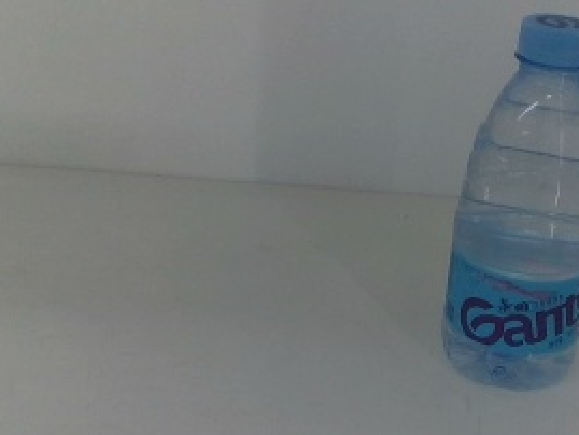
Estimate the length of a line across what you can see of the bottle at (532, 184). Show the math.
Physical size ≈ 16.1 cm
Edge pixels: (509, 386), (552, 16)
Size in the image = √((552 - 509)² + (386 - 16)²) = 372 px
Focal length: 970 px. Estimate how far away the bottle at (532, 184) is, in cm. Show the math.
Depth = focal length · physical size / size in the image = 970 · 16.1 / 372 = 42.0 cm
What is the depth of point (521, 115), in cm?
40.1
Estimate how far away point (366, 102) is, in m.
0.60
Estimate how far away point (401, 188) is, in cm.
63.2
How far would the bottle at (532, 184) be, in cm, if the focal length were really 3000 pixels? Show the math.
Depth = focal length · physical size / size in the image = 3000 · 16.1 / 372 = 129.8 cm
